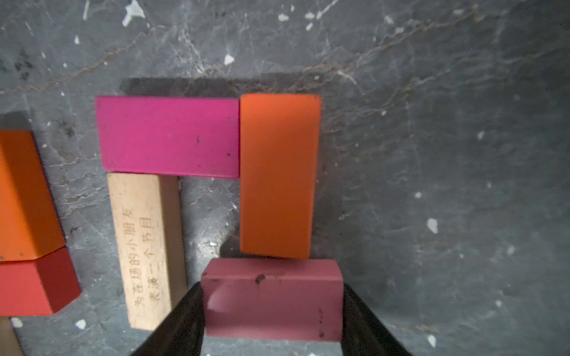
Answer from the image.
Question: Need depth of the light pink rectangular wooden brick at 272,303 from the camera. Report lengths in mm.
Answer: 83 mm

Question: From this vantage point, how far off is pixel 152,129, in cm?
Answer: 8.0 cm

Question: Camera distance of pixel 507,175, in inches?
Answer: 3.3 in

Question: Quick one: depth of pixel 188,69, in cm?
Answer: 8.9 cm

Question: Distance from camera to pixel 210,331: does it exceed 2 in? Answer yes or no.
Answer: yes

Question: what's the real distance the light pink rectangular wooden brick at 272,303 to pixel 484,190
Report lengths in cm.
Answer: 10.2 cm

